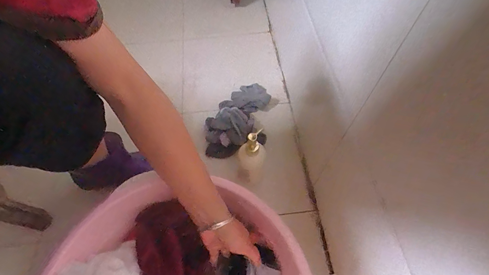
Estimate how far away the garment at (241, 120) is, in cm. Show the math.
Opposite edges: (264, 87), (205, 155)
True size ≈ 23.3 cm
Size in pixels = sqrt((264 - 205)^2 + (155 - 87)^2) = 90 px
Focal length ≈ 250 px
Depth = focal length * true size / size in pixels = 250 * 23.3 / 90 = 64.7 cm
